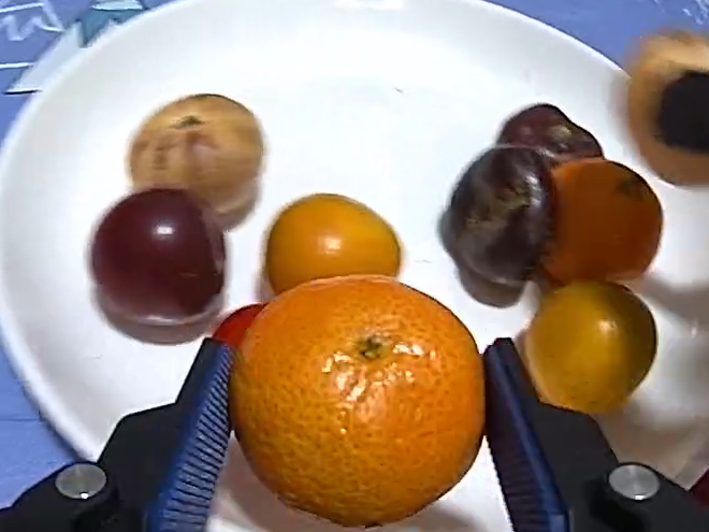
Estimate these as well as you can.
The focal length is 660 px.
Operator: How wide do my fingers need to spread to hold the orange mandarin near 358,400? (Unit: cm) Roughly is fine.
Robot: 4cm.
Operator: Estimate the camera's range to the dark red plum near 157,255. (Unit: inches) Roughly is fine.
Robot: 6in.
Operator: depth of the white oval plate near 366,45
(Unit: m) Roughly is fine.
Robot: 0.29m.
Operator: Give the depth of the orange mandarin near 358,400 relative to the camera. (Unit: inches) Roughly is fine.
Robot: 4in.
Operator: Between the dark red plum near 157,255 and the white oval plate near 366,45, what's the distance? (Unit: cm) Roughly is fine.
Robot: 16cm.
